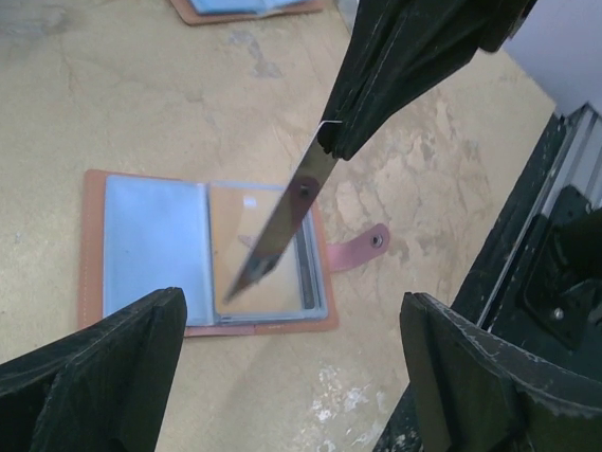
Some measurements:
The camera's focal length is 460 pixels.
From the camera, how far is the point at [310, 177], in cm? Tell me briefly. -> 19.5 cm or so.
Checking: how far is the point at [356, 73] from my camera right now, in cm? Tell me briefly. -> I'd say 16.9 cm.
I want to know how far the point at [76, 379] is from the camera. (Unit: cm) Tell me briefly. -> Estimated at 8.2 cm.
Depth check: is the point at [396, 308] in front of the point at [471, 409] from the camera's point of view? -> No.
